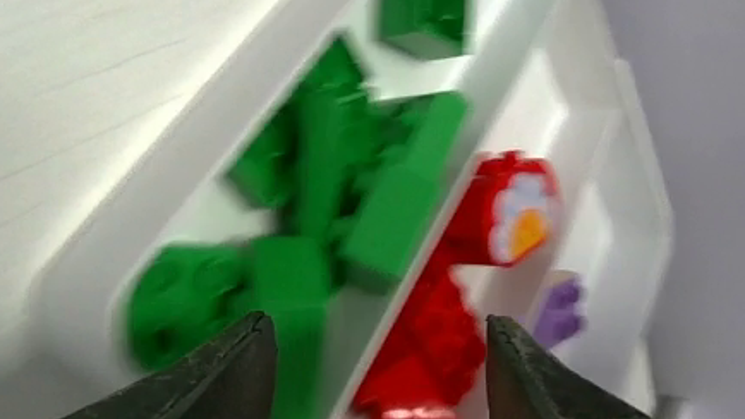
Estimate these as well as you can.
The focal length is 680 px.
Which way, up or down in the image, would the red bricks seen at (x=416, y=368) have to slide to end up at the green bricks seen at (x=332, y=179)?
up
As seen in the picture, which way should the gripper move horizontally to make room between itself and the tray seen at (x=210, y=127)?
right
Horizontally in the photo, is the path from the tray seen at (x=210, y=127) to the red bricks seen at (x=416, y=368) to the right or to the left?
right
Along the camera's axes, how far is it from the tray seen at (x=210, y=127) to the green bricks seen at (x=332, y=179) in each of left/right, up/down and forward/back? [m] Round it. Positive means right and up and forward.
[0.03, -0.01, 0.02]
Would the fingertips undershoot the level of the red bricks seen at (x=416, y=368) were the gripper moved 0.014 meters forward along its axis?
yes
